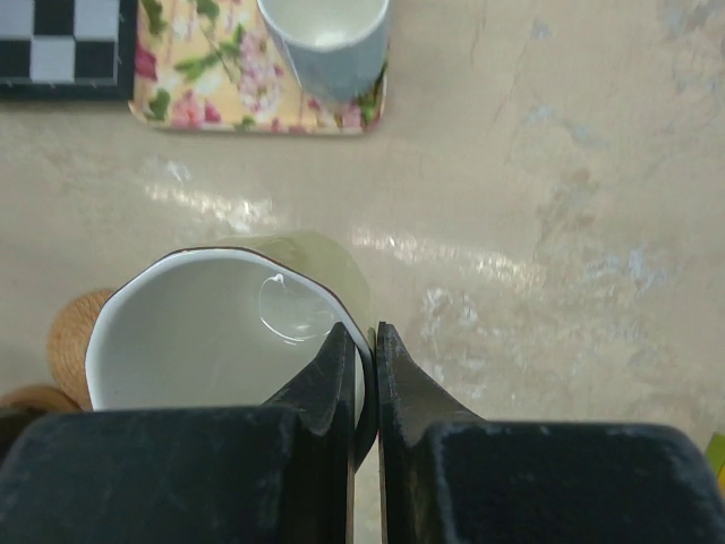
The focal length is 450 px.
I need to know which is nearer the camera, the spot at <212, 384> or the spot at <193, 159>. Answer: the spot at <212, 384>
What's the distance to the spot at <600, 104> from the camera position in inches? Answer: 14.4 inches
How far is the spot at <406, 286> from me, looking through this camera in inches? Answer: 14.5 inches
So how far away from us is the spot at <205, 162> in this picture in inches? Answer: 14.9 inches
